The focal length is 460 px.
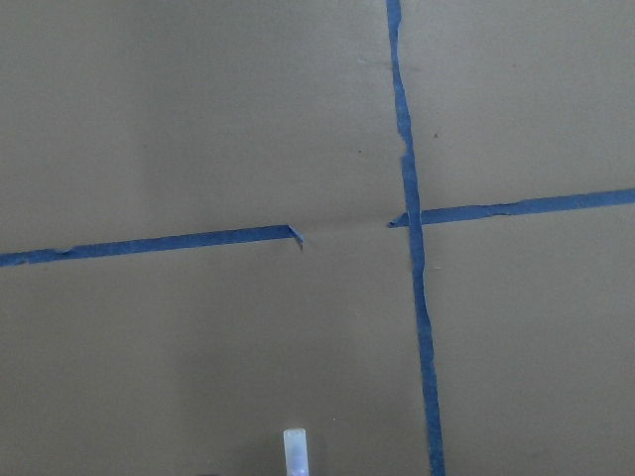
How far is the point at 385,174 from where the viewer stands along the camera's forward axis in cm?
33.0

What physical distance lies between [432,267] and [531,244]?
0.070 meters

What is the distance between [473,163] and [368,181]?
75mm

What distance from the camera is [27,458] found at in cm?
34.7

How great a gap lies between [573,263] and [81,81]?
1.267ft

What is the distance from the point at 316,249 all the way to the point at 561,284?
0.172 m

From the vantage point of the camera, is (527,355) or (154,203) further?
(154,203)

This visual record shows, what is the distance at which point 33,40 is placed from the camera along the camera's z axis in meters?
0.357

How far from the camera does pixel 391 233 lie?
0.329 meters

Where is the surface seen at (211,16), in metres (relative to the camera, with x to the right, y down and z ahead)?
(-0.080, -0.166, 0.345)

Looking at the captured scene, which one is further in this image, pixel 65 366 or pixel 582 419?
pixel 65 366

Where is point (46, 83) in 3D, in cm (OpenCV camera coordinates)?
(-21.2, -11.9, 35.5)

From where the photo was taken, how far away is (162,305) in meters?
0.342

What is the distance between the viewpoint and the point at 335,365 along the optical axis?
1.079 ft

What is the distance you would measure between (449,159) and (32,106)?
0.321 meters

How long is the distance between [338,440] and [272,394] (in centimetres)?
5.8

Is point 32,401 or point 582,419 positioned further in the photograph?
point 32,401

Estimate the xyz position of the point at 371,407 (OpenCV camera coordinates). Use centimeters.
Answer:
(3.8, 12.1, 32.6)

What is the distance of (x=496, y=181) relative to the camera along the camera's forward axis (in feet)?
1.060

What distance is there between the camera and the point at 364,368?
0.327 metres

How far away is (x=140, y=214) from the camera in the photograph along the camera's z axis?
1.133 feet
